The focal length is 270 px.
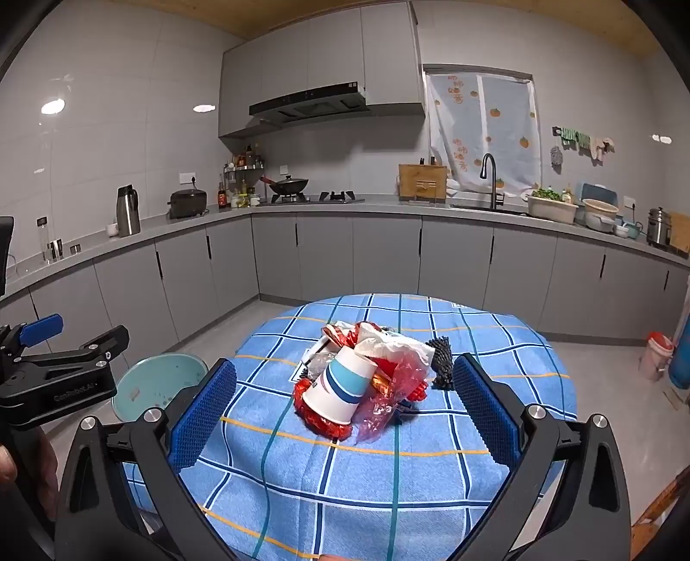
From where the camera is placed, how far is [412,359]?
30.4 centimetres

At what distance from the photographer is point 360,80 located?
147.2 cm

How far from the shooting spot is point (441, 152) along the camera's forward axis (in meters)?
1.75

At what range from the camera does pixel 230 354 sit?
1.48m

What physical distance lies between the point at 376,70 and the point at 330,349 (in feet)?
6.19

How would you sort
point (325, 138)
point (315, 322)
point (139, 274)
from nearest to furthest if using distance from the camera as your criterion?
point (315, 322) < point (139, 274) < point (325, 138)

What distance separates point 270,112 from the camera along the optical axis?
5.688 feet

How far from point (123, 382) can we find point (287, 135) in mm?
2380

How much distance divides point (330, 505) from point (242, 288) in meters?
1.90

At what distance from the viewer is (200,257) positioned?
1521 millimetres

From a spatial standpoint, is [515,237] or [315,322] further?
[515,237]

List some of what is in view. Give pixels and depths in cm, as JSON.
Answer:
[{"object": "white-and-blue paper cup", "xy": [339, 386], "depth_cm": 30.5}, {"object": "blue checked tablecloth", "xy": [431, 488], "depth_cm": 21.3}]

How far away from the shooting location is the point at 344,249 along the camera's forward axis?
1720 millimetres

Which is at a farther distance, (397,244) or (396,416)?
(397,244)

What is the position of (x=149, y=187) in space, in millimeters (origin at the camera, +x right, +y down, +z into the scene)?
(-1444, -717, 1534)

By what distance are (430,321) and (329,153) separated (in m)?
1.95

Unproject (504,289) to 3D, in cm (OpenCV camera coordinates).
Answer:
(98.6, 4.0, 140.0)

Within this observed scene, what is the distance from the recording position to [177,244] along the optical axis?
1.34m
